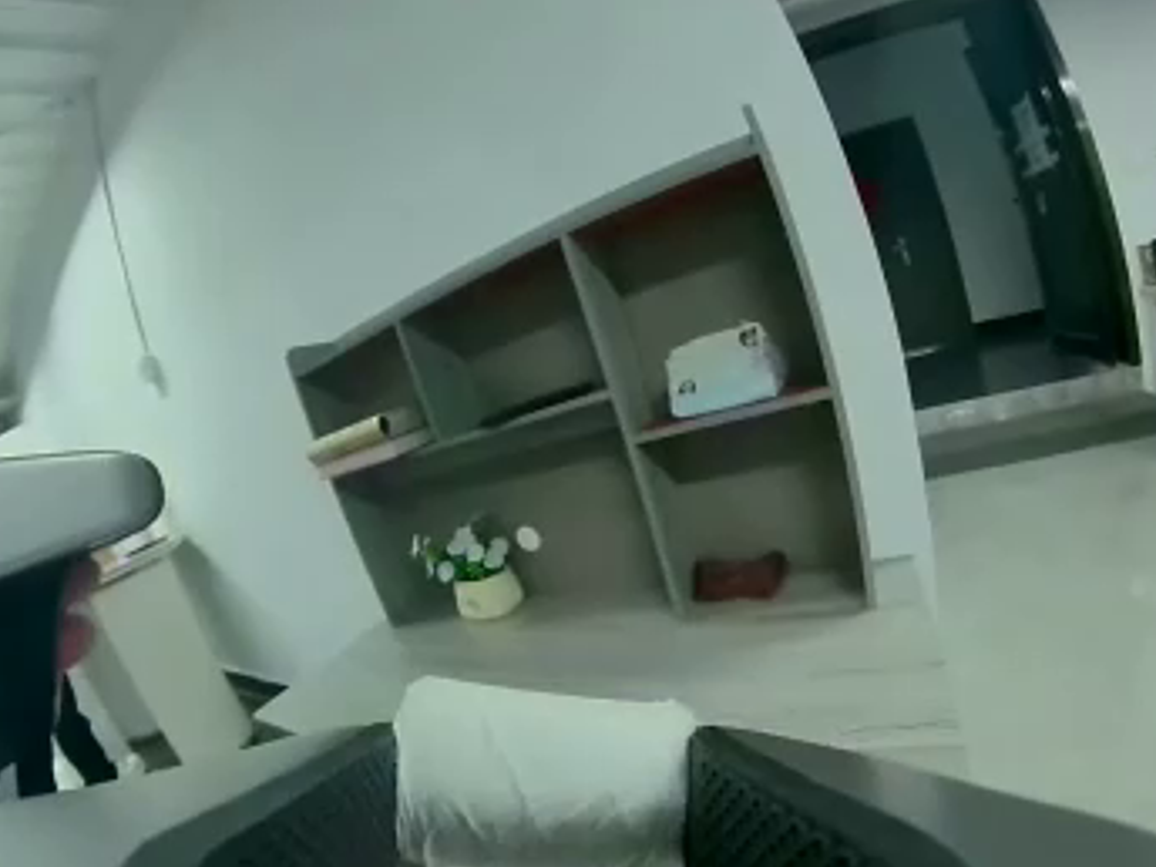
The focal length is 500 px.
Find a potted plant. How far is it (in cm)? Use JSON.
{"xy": [475, 552], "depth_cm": 83.4}
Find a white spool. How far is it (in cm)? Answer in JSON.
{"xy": [512, 781], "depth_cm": 9.4}
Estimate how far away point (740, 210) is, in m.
0.58
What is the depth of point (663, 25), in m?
0.54
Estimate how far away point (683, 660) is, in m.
0.58
